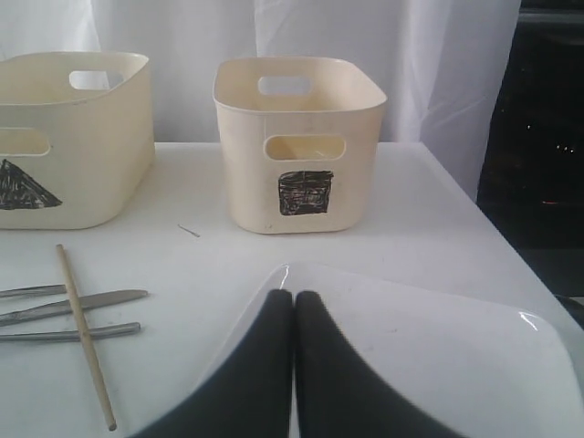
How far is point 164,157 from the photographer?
0.63 m

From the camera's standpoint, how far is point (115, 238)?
45.5cm

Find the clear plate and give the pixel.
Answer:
(411, 357)

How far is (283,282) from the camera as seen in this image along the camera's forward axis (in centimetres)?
38.8

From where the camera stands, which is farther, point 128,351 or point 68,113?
point 68,113

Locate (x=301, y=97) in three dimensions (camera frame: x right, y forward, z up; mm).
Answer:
(15, 601, 140)

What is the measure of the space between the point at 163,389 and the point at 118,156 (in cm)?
24.8

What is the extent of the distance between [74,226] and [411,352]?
1.136 feet

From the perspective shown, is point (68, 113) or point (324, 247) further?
point (324, 247)

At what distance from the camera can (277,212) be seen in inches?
17.42

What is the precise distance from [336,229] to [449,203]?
0.515 ft

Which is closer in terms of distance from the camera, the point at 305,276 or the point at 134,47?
the point at 305,276

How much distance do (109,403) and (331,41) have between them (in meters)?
0.54

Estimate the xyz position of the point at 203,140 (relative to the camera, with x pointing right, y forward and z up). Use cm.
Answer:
(-13.7, 71.7, 9.7)

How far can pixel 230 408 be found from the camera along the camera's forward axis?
0.07 m

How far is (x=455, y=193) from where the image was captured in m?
0.55

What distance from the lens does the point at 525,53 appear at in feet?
3.76

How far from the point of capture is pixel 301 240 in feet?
1.50
